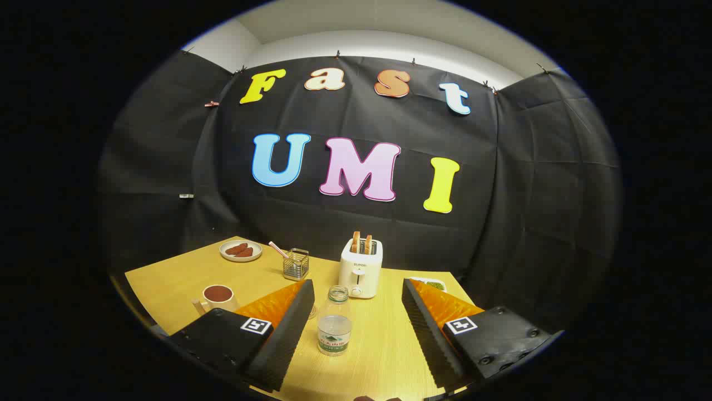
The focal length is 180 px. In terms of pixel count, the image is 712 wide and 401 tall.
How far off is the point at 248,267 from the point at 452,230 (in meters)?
0.94

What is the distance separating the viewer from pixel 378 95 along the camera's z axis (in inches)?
30.83

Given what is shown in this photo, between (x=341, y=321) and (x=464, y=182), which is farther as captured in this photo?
(x=464, y=182)

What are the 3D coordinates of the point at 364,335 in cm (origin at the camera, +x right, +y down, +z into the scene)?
(0.8, 34.9, 33.5)

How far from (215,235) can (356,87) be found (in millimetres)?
1344

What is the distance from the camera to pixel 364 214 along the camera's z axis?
831 mm

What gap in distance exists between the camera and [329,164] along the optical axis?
818 mm

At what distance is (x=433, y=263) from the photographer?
847 mm

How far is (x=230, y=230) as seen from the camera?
90.2 cm

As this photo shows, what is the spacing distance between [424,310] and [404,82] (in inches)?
44.80

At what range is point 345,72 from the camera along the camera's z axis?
77.0 cm

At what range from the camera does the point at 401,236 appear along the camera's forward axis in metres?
0.83

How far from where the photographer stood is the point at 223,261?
564 millimetres

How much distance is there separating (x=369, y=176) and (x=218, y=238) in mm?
1042

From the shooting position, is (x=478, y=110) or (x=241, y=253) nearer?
(x=241, y=253)

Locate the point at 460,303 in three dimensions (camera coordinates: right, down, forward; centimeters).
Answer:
(6.4, 7.0, 8.8)

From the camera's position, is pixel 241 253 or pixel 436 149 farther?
pixel 436 149
